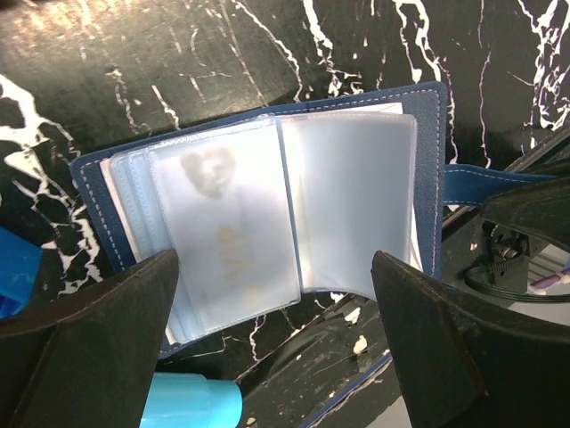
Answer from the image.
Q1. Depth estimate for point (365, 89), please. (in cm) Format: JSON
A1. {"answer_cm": 17.8}

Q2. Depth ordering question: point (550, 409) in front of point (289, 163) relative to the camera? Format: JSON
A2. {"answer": true}

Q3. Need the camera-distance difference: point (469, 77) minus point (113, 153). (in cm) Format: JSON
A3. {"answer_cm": 7.5}

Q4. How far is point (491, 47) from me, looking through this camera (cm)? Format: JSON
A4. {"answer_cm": 20.7}

